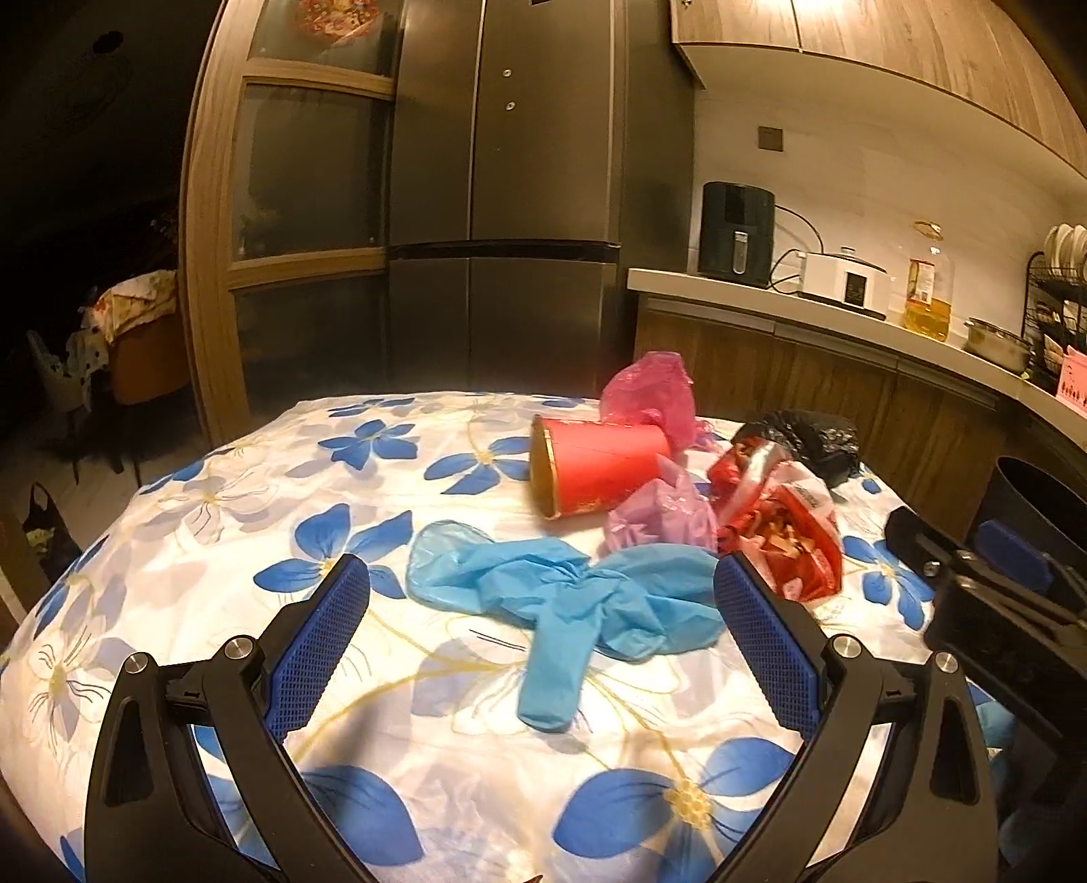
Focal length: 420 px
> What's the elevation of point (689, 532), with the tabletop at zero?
1.8 in.
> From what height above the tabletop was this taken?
6.1 in.
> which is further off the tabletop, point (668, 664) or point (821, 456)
Point (821, 456).
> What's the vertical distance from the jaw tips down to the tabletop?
2.7 in.
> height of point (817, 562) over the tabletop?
1.6 in.
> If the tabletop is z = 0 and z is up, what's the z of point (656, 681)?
0.0 in.
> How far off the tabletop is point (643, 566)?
1.1 in.
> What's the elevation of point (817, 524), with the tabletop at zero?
2.2 in.
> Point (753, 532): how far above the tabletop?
2.0 in.
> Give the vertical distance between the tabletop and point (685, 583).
1.1 in.
